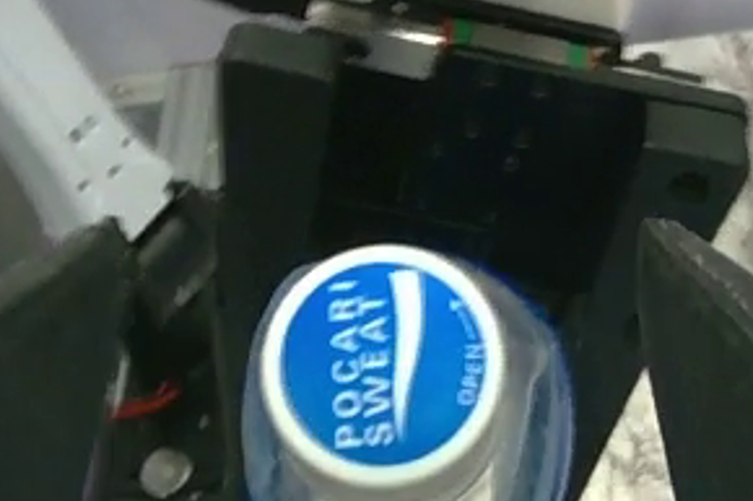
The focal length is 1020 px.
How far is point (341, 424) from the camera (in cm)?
11.9
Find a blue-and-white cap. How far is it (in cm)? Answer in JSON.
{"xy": [382, 338], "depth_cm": 12.3}
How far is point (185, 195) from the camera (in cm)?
57.3
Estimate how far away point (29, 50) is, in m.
0.497
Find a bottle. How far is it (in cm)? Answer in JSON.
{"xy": [406, 403], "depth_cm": 12.0}
